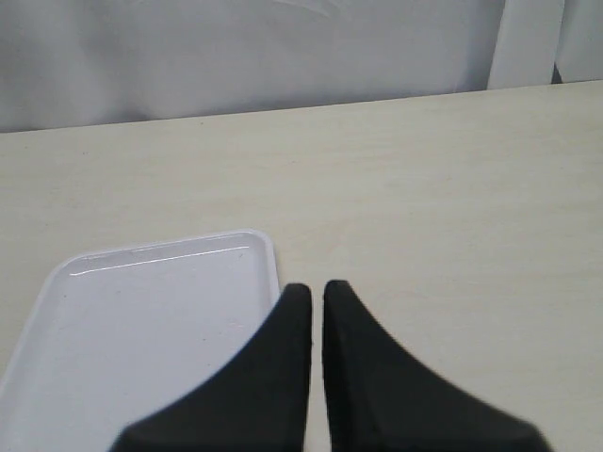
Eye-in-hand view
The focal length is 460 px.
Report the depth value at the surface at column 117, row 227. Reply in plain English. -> Close to 48.0 cm.
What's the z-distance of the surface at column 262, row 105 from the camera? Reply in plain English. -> Maybe 71.2 cm.
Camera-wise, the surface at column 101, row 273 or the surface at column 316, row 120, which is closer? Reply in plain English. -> The surface at column 101, row 273 is nearer.
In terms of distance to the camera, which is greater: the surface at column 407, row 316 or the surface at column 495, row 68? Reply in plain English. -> The surface at column 495, row 68.
